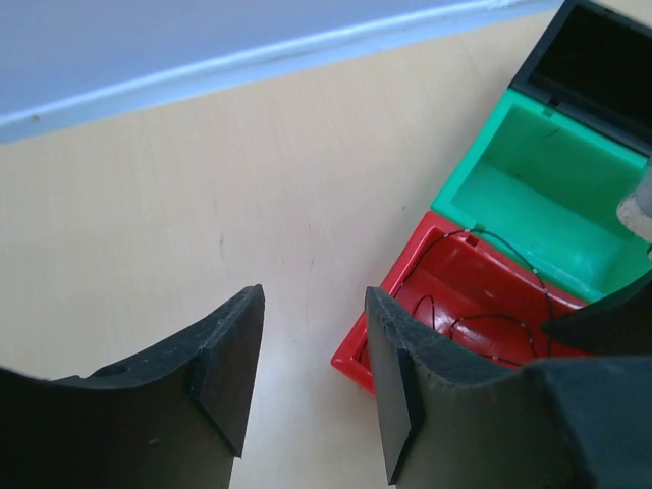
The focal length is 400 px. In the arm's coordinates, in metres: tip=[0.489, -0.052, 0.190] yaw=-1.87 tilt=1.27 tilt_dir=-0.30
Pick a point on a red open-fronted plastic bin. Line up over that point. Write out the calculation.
Red open-fronted plastic bin: pixel (451, 279)
Where the gripper would land: (324, 353)
Gap right in the image: about 0.102 m
Gap up in the image: about 0.053 m
Image right, in the arm's axes = (cos(yaw), sin(yaw)) = (cos(-1.87), sin(-1.87)) = (-0.295, -0.956)
Image up, in the arm's axes = (-sin(yaw), cos(yaw)) = (0.956, -0.295)
Move = gap right * image right + gap up * image up = 0.102 * (-0.295, -0.956) + 0.053 * (0.956, -0.295) = (0.021, -0.113) m
Goal = tip + move = (0.489, -0.052) + (0.021, -0.113) = (0.510, -0.165) m
Distance to move = sqrt(0.021^2 + (-0.113)^2) = 0.115 m
Lined up already (within 0.02 m)? 0.115 >= 0.02, so no
